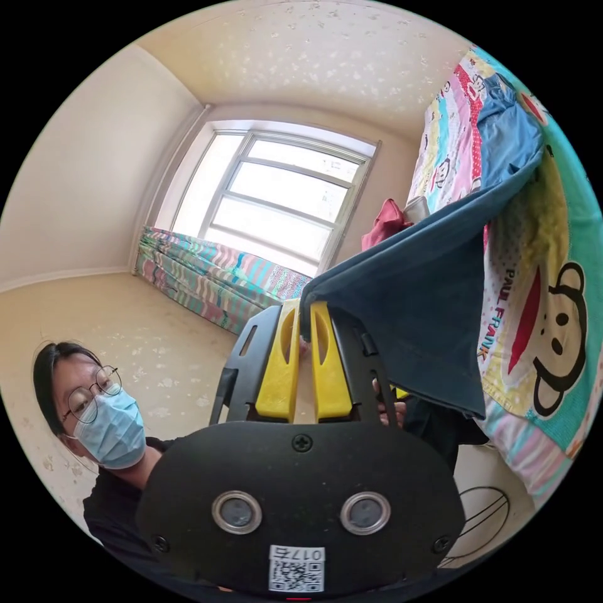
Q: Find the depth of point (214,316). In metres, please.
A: It's about 1.532 metres away.
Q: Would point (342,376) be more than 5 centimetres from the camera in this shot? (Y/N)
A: Y
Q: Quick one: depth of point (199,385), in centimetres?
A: I'd estimate 84.7 centimetres.
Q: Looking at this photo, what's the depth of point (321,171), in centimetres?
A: Roughly 145.3 centimetres.
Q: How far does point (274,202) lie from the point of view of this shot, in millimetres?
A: About 1534 millimetres.
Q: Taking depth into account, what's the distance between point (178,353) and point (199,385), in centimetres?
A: My estimate is 30.2 centimetres.
